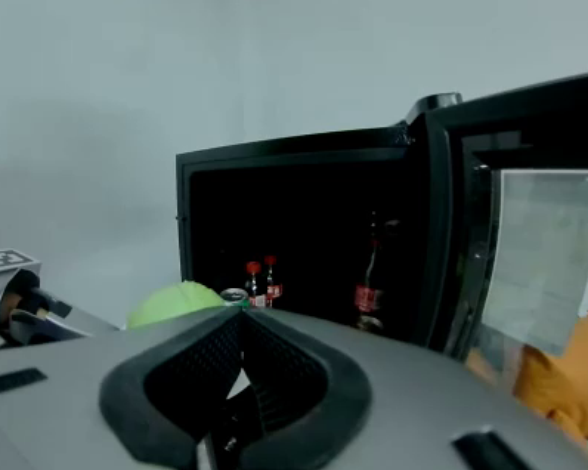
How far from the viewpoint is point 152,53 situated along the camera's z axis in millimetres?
489

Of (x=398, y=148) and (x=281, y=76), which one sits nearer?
(x=398, y=148)

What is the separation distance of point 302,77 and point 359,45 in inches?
8.71

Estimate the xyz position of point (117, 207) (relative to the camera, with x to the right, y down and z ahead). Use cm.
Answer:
(-47.5, -6.3, 48.4)

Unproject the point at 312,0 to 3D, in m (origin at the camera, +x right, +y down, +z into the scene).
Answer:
(0.118, -0.844, 0.573)

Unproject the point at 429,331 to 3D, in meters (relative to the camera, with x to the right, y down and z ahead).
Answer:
(0.108, 0.077, 0.166)

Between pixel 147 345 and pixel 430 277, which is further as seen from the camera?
pixel 430 277

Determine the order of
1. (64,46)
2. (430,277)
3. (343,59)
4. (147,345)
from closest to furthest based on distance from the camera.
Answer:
1. (147,345)
2. (430,277)
3. (64,46)
4. (343,59)

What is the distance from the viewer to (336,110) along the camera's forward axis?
2.132ft

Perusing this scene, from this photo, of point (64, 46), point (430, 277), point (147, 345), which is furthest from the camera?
point (64, 46)

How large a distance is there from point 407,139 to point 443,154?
1.78 inches

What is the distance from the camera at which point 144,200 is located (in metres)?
0.548

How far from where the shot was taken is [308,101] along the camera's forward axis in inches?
26.93

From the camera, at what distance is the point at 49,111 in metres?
0.288

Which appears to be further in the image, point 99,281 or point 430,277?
point 99,281

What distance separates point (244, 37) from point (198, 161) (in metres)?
0.868

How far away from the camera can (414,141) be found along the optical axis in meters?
0.170

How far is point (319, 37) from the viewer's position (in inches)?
23.85

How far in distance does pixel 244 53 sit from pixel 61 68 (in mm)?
717

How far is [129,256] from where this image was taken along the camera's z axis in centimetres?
52.4

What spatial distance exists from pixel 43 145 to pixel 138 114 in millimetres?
285

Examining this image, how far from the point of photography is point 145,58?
47.1cm

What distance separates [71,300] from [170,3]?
108.1 cm
